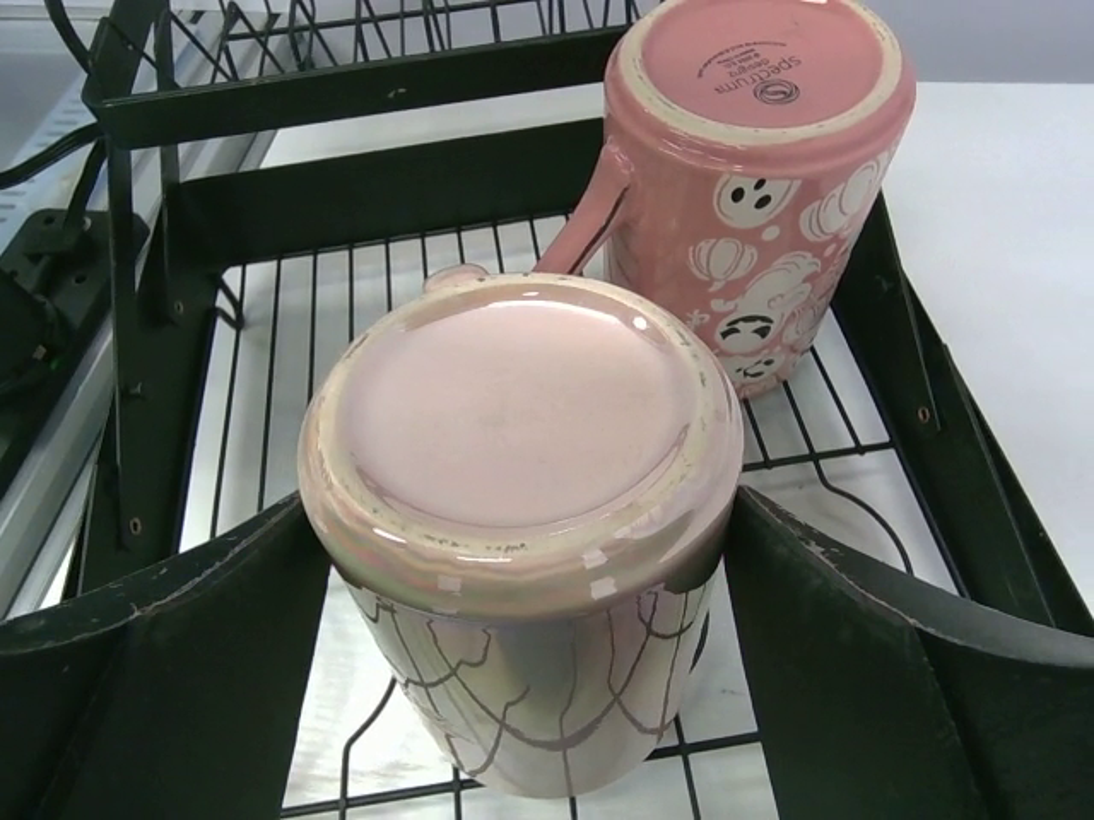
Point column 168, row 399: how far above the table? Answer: 0.03 metres
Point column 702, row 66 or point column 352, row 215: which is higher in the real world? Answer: Point column 702, row 66
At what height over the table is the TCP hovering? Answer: 0.11 metres
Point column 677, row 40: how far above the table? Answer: 0.13 metres
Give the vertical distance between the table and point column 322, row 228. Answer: 0.02 metres
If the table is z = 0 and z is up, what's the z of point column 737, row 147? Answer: 0.13 metres
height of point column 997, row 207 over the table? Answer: 0.00 metres
